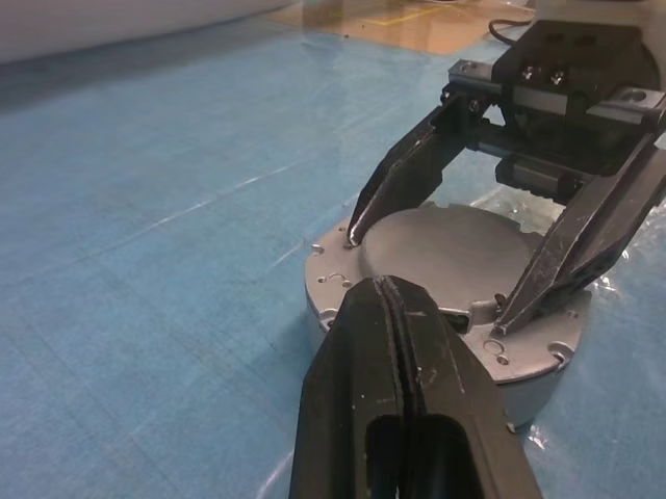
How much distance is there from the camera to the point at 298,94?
0.381 meters

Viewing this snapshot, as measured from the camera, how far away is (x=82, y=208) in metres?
0.234

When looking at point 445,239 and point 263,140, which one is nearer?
point 445,239

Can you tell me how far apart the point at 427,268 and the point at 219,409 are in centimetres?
8.3

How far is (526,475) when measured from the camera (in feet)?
0.174

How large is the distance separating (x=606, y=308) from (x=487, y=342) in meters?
0.097

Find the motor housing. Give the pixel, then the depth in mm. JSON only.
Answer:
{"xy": [338, 270], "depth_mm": 133}

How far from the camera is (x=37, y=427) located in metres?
0.133

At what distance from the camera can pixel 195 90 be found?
0.393 metres

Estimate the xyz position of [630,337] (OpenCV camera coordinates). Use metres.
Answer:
(0.117, 0.034, 0.159)

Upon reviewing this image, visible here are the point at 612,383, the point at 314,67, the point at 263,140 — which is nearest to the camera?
the point at 612,383

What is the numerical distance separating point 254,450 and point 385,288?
7.5 centimetres

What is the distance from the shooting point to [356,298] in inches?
3.36

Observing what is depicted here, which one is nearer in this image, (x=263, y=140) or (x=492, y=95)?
(x=492, y=95)

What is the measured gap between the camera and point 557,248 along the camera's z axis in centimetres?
10.8

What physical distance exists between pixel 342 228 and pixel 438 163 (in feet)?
0.155

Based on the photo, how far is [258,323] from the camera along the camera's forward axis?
0.545 ft

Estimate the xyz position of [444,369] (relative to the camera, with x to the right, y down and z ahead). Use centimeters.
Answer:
(1.8, 1.9, 6.6)
